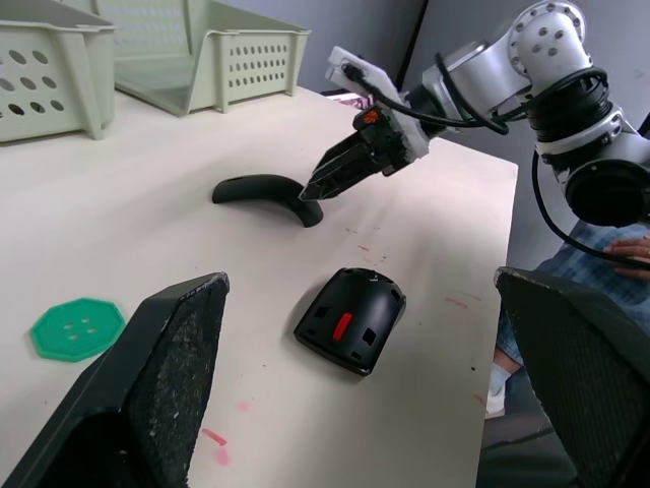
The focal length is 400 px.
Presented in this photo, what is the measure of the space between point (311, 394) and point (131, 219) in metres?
0.224

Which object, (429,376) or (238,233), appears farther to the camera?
(238,233)

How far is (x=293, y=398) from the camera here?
23.5 cm

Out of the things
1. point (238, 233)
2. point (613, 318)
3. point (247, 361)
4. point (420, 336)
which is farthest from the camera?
point (238, 233)

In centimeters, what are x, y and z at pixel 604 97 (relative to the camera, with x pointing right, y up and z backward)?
(21.1, 11.7, -29.7)

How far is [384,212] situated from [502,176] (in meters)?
0.315

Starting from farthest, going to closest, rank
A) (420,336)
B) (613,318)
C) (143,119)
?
(143,119), (420,336), (613,318)

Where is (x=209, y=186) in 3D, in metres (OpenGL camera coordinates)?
(-0.124, 0.067, -0.421)

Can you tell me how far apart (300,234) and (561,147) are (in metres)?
0.235

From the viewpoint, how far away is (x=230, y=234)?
0.358m

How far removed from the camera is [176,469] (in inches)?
2.74

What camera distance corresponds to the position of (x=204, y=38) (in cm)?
51.0

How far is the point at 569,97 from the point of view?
0.296 m

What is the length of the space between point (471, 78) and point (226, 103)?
16.23 inches

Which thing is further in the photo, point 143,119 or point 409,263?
point 143,119

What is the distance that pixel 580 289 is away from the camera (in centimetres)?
7.4

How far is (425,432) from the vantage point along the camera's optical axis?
0.234 meters

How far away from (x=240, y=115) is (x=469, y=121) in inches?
16.17

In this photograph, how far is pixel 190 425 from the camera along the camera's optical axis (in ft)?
0.251

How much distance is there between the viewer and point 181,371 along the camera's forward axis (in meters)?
0.072

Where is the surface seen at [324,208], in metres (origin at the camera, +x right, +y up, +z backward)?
(-0.002, 0.044, -0.432)

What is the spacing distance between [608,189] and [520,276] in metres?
0.288

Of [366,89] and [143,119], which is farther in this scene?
[143,119]
